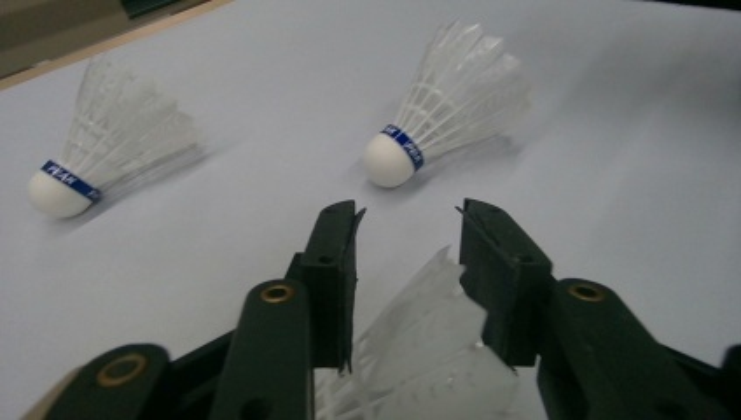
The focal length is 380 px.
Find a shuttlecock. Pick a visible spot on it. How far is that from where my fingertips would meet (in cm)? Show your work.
Where the fingertips would meet: pixel (403, 234), depth: about 11.4 cm
Shuttlecock: pixel (131, 132), depth: about 19.1 cm
Ahead = object depth - fingertip depth = 19.1 - 11.4 = 7.7 cm
Right of the fingertips: about -13.1 cm
Down from the fingertips: about -4.7 cm
Straight-line distance = sqrt(ahead^2 + right^2 + down^2) = sqrt(7.7^2 + (-13.1)^2 + (-4.7)^2) = 15.9 cm
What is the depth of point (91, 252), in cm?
17.9
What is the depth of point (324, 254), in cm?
7.8
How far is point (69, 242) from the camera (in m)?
0.185
